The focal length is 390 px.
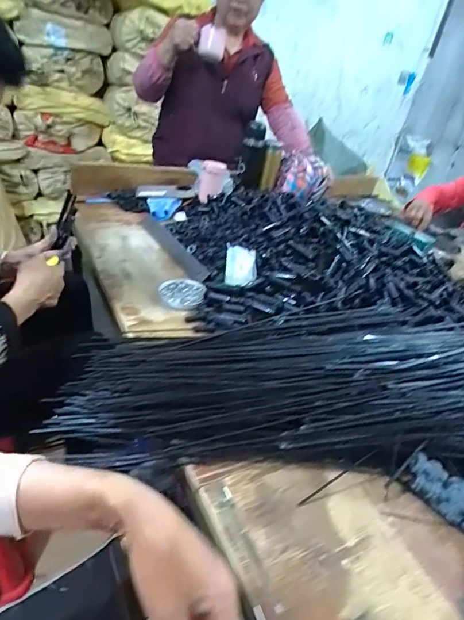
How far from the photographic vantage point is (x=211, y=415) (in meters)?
0.47

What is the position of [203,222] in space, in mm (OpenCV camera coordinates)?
(-72, -215, 974)

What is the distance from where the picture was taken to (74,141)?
2.02 m

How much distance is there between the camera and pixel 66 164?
6.883 ft

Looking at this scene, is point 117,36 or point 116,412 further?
point 117,36

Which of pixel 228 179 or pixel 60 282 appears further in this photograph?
pixel 228 179

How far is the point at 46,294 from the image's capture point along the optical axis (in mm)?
656

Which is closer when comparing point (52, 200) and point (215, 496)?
point (215, 496)

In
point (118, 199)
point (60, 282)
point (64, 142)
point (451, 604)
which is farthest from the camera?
point (64, 142)

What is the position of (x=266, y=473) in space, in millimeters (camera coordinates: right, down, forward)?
(41, 191, 461)

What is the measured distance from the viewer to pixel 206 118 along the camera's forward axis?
4.564ft

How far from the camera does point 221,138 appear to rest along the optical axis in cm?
147.6

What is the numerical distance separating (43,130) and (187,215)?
1355mm

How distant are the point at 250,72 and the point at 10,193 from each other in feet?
4.61

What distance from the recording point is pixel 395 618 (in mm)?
355

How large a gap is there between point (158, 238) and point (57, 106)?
4.812 feet

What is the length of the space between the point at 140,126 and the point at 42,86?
0.49 metres

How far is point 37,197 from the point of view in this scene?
2098 millimetres

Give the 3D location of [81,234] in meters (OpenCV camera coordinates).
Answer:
(-0.342, -0.170, 0.896)

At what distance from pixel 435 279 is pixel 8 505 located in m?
0.88

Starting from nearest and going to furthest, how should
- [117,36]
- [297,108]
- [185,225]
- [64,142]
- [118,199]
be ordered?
[185,225] < [118,199] < [117,36] < [64,142] < [297,108]

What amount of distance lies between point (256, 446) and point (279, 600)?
147mm

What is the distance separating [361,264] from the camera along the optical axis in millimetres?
829
